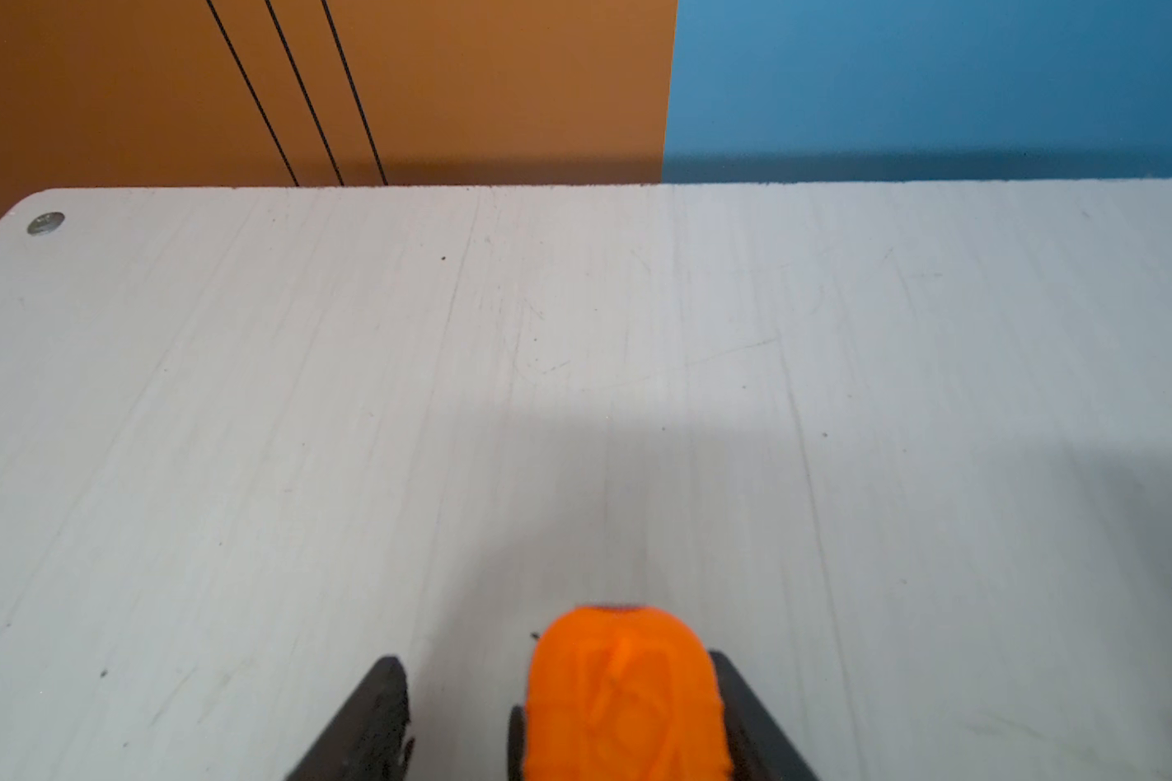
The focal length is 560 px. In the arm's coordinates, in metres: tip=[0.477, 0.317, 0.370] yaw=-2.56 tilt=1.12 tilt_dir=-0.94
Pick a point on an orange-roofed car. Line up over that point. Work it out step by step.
Orange-roofed car: at (626, 742)
Spot straight below the gripper: (541, 682)
Offset right in the image ≈ 0.012 m
Offset up in the image ≈ -0.010 m
Image right, in the arm's axes = (cos(yaw), sin(yaw)) = (cos(-2.56), sin(-2.56)) = (-0.836, -0.549)
Image up, in the arm's axes = (-sin(yaw), cos(yaw)) = (0.549, -0.836)
Move = offset right × image right + offset up × image up = 0.012 × (-0.836, -0.549) + (-0.010) × (0.549, -0.836) = (-0.016, 0.002) m
Target = tip + move = (0.477, 0.317) + (-0.016, 0.002) = (0.461, 0.319) m
Length of the move = √((-0.016)² + 0.002²) = 0.016 m
Lined up before the move (within 0.02 m)? 0.016 < 0.02, so yes
